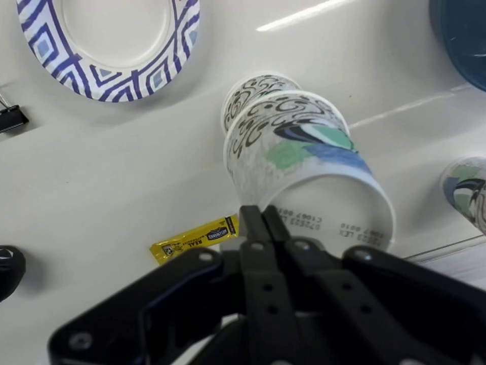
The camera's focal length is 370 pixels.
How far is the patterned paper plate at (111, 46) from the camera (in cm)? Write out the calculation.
True size ≈ 13.6 cm
Edges: (32, 51), (191, 51)
Size in the image = 191 − 32 = 159 px
Distance from the camera = focal length × true size / size in the image = 370 × 13.6 / 159 = 31.6 cm
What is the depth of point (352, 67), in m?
0.371
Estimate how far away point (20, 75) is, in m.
0.361
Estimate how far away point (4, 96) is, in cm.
36.8
